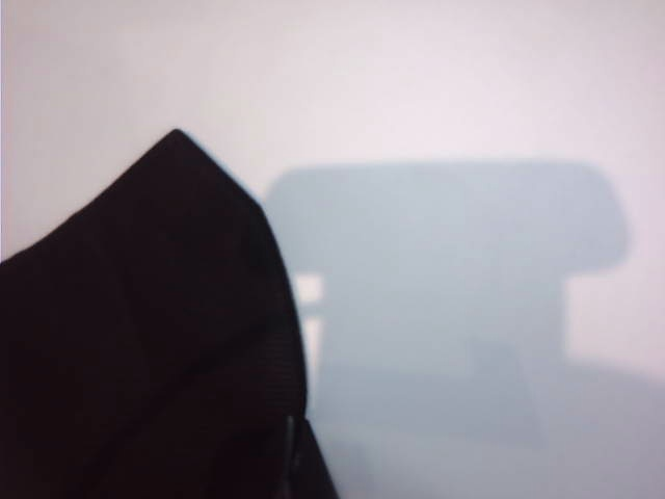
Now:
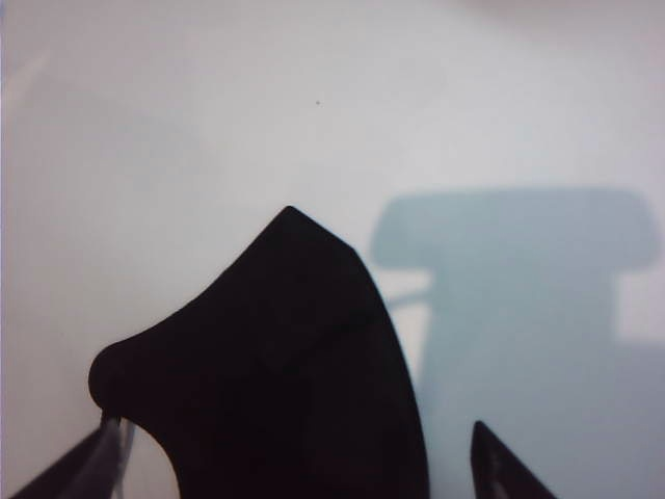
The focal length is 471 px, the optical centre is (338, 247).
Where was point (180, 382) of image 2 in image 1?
out of view
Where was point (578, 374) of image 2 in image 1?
[503, 320]
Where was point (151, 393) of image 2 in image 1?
out of view
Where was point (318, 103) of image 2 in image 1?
out of view
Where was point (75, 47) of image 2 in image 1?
out of view
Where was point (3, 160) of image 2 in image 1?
out of view
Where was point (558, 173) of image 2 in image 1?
[480, 60]
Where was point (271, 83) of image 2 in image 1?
out of view
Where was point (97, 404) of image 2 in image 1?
out of view
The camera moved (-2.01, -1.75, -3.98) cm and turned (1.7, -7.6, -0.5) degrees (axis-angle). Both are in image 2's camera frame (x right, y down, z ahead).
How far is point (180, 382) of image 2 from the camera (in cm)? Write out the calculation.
In image 1: out of view, so can't triangulate
Depth ≈ 16.9 cm
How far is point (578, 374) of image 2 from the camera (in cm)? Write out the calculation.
In image 1: (503, 320)
Lens distortion: small
Without the rotation = (503, 320) rotated by (-1.7, 7.6, 0.5) degrees = (577, 341)
Shift in y = 341 - 374 = -33 px
Pixels from centre = 341 - 247 = 94 px
Depth = (focal length × move down - pixels from centre × move ahead) / shift = (471 × (-1.75) - 94 × (-3.98)) / (-33) = (-824.25 - (-374.12)) / (-33) = -450.13 / (-33) = 13.6 cm
